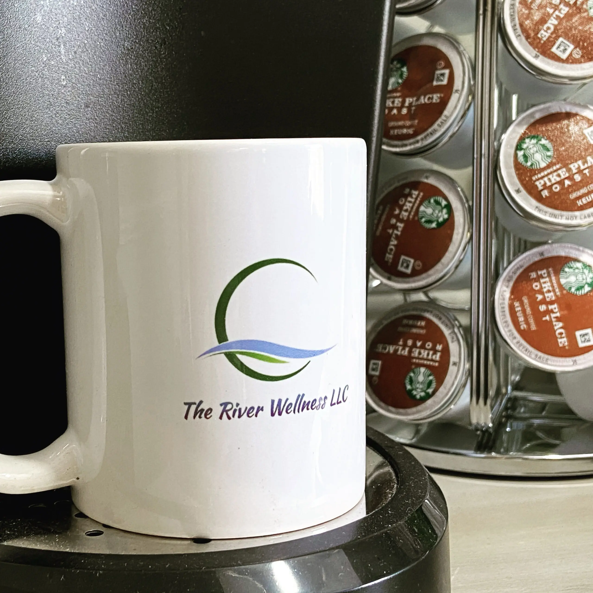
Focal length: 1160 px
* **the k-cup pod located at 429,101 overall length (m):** 0.053
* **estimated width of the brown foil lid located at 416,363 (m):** 0.050
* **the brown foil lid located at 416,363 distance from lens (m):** 0.491
